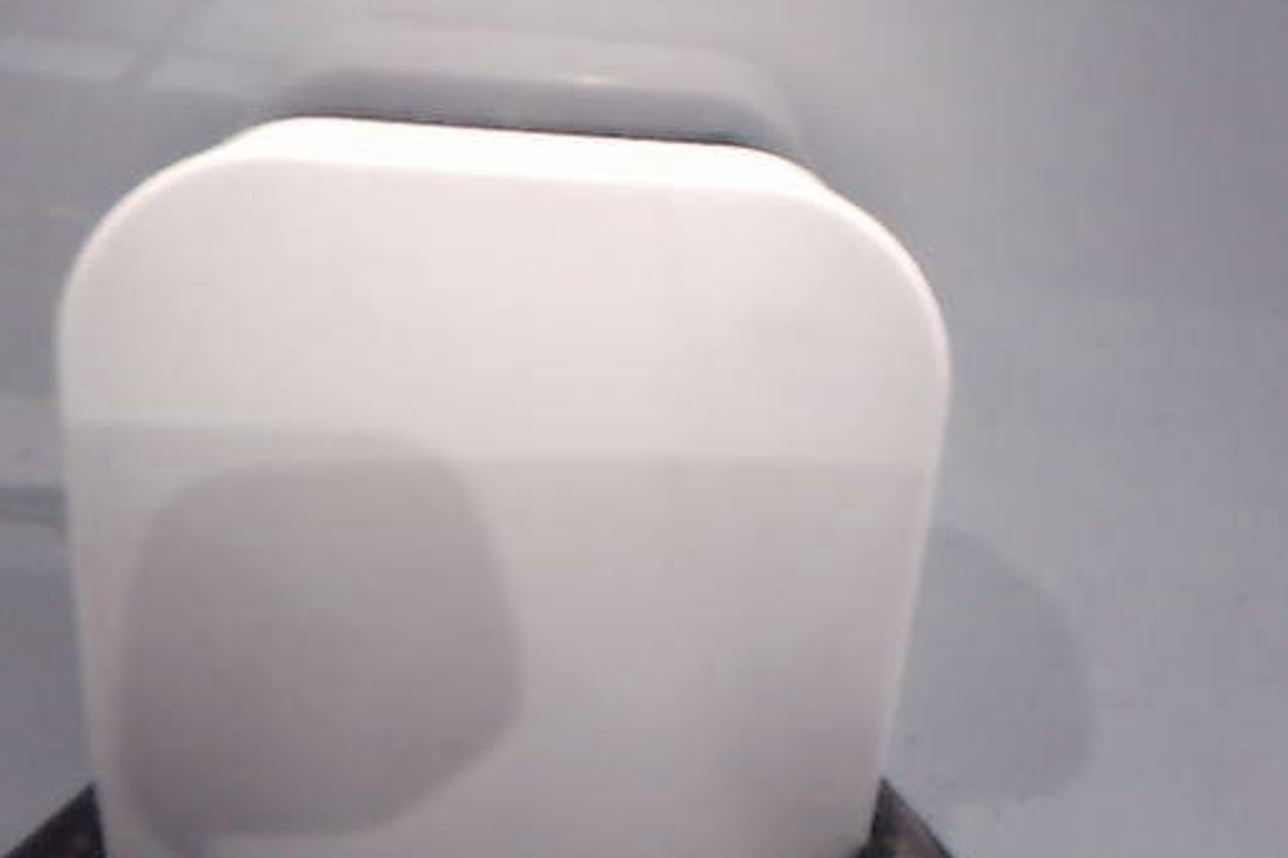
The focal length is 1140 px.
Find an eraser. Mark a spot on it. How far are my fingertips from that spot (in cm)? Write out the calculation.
Where the fingertips would meet: pixel (501, 809), depth ≈ 9.6 cm
Eraser: pixel (506, 522), depth ≈ 7.9 cm
Forward = object depth - fingertip depth = 7.9 - 9.6 = -1.7 cm
Right of the fingertips ≈ 0.2 cm
Down from the fingertips ≈ -2.6 cm
Total distance = √(forward² + right² + down²) = √((-1.7)² + 0.2² + (-2.6)²) = 3.1 cm
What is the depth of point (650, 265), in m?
0.074
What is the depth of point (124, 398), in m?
0.075
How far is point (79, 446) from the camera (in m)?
0.075
